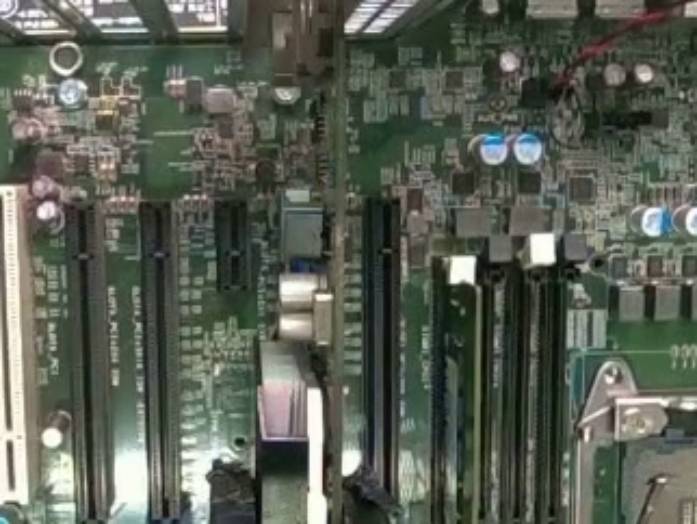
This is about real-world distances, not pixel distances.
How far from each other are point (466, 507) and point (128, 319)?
0.11 meters

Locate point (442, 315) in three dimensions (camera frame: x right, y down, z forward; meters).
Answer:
(0.026, 0.015, 0.242)

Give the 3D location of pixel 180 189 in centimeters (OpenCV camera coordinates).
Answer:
(-4.7, -2.0, 23.3)

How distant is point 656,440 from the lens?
0.26m

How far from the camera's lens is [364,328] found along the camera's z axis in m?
0.24

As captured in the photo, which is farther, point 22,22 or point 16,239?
point 16,239

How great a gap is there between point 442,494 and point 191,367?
81 mm

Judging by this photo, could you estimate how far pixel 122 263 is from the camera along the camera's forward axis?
231 millimetres

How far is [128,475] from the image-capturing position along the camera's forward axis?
23.8 cm

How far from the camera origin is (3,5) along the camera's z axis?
6.82 inches

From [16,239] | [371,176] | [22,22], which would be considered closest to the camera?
[22,22]

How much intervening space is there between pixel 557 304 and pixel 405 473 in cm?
6.4

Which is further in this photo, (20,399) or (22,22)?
(20,399)

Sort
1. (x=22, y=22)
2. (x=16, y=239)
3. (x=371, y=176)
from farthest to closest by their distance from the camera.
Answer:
1. (x=371, y=176)
2. (x=16, y=239)
3. (x=22, y=22)

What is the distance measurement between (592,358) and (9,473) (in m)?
0.17

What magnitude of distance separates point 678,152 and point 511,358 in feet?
0.24

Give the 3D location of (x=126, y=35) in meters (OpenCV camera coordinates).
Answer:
(-0.059, -0.060, 0.221)

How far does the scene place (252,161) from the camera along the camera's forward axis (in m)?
0.23

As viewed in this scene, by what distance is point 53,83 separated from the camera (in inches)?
8.82

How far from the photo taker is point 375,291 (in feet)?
0.79

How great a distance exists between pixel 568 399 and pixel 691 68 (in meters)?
0.10

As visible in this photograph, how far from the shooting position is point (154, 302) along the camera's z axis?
0.23 meters

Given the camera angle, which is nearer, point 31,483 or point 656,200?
point 31,483
